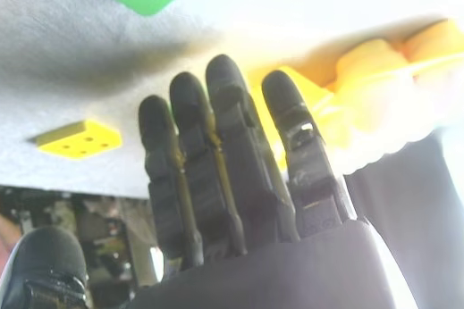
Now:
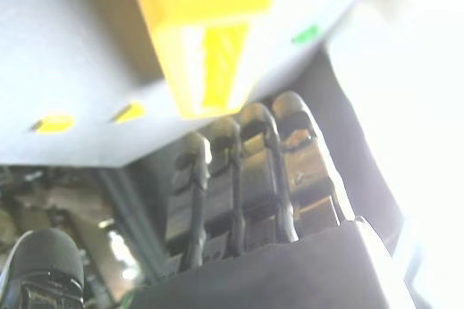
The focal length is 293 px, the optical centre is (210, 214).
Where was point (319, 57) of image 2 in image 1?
[427, 142]
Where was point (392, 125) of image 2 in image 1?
out of view
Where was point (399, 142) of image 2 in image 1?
out of view
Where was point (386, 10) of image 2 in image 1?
out of view
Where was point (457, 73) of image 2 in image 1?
out of view
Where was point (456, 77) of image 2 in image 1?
out of view
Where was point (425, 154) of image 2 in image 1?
out of view
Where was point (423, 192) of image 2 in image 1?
out of view
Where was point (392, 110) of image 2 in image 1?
out of view
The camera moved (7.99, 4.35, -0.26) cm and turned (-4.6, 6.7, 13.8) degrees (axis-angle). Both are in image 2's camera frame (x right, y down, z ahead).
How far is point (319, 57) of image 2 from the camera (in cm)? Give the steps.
Match in image 1: (427, 142)
Lens distortion: small
With the camera's turn undone = (427, 142) rotated by (4.6, -6.7, -13.8) degrees = (359, 79)
Parallax in x = 359 - 319 = 40 px
Pixels from centre = 359 - 210 = 149 px
Depth = (focal length × move right - pixels from centre × move ahead) / parallax = (293 × 7.99 - 149 × (-0.26)) / 40 = (2341.07 - (-38.74)) / 40 = 2379.81 / 40 = 59.5 cm
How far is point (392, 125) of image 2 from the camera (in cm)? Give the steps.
Match in image 1: out of view, so can't triangulate
Depth by eye ≈ 49.5 cm
